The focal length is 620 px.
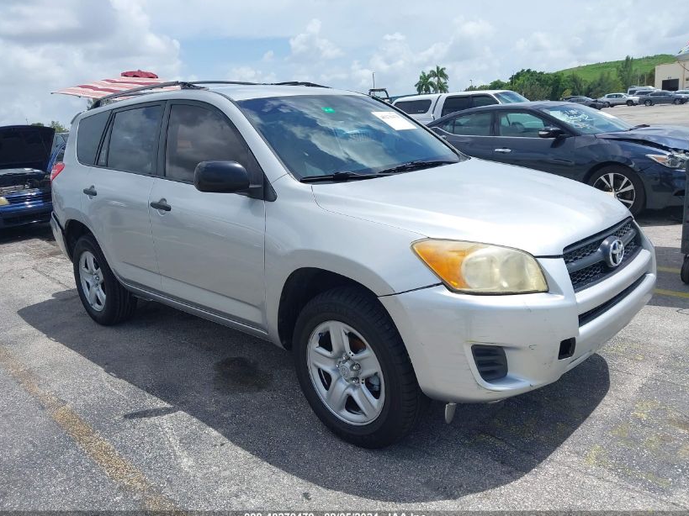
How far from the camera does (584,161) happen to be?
7832 mm

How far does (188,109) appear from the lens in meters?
4.03

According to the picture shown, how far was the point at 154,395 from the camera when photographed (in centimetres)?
382

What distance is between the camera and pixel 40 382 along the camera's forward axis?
4.14m

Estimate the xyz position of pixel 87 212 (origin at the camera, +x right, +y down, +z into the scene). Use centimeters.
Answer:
(-201, -36, 483)

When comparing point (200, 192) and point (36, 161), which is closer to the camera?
point (200, 192)

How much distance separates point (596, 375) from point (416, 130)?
1.96 metres

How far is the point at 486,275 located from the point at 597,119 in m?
6.85

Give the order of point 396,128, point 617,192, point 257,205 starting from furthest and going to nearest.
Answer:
point 617,192 > point 396,128 > point 257,205

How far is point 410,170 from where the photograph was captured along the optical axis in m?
3.65

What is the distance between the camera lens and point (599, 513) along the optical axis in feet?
8.12

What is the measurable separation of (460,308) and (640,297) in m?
1.23

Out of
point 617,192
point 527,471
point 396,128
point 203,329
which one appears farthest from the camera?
point 617,192

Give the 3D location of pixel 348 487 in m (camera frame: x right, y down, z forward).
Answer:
(0.02, 1.02, 2.75)

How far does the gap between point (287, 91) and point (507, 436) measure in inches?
99.7

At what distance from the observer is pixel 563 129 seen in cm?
825

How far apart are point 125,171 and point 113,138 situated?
45 cm

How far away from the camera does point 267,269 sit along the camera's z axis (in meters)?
3.29

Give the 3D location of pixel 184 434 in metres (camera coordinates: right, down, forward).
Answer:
(-0.85, 0.94, 3.31)

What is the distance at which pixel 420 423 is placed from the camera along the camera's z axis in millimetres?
3235

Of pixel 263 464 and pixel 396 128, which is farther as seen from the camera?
pixel 396 128

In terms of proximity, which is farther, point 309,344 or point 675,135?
point 675,135

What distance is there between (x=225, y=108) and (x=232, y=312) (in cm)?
122
